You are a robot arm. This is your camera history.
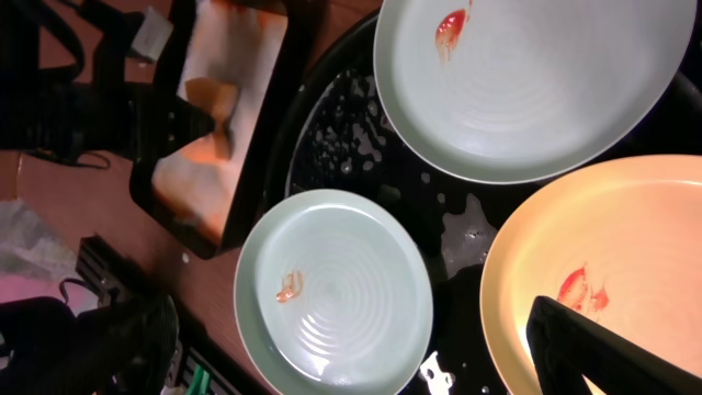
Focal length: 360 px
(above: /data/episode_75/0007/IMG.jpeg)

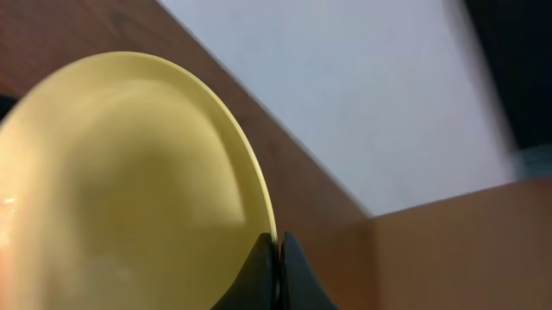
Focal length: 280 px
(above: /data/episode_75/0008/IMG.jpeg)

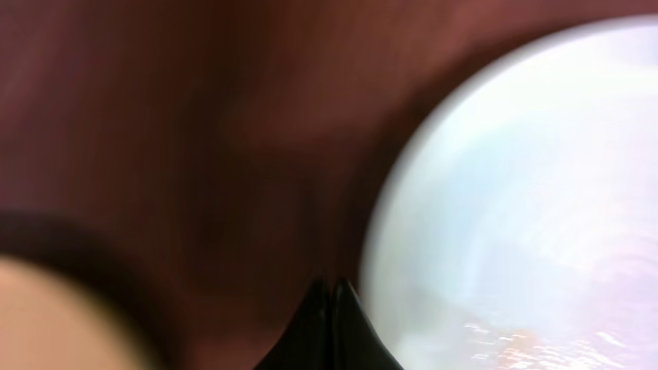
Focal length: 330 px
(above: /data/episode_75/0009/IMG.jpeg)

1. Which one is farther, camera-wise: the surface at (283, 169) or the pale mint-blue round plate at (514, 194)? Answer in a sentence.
Between the surface at (283, 169) and the pale mint-blue round plate at (514, 194), the one lying at greater depth is the surface at (283, 169).
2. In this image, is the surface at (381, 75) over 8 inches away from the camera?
No.
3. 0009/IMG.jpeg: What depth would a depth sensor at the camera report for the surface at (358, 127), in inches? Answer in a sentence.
Relative to the camera, the surface at (358, 127) sits at a depth of 5.5 inches.
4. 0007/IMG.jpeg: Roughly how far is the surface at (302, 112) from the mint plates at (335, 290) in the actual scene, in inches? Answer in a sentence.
Between the surface at (302, 112) and the mint plates at (335, 290), the distance is 6.6 inches.
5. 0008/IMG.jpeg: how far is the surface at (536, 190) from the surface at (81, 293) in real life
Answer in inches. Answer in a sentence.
The surface at (536, 190) lies at a distance from the surface at (81, 293) of about 33.2 inches.
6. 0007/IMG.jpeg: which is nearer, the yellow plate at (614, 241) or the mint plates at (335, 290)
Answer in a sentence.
Looking at the yellow plate at (614, 241) and the mint plates at (335, 290), what sits nearer the lens is the yellow plate.
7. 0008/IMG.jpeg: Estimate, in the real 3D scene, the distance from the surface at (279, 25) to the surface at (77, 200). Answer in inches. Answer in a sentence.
The distance separating the surface at (279, 25) and the surface at (77, 200) is roughly 17.3 inches.
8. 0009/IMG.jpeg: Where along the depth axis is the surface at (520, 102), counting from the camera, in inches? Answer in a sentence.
The surface at (520, 102) has a depth from the camera of 4.7 inches.
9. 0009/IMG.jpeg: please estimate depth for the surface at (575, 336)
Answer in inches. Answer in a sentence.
Looking through the camera, the surface at (575, 336) is about 4.8 inches away.
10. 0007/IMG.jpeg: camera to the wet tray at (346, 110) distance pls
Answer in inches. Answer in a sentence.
In camera coordinates, the wet tray at (346, 110) has a depth of 12.7 inches.
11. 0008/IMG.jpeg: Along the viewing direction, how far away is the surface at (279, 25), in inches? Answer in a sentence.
The distance between the lens and the surface at (279, 25) is 18.8 inches.
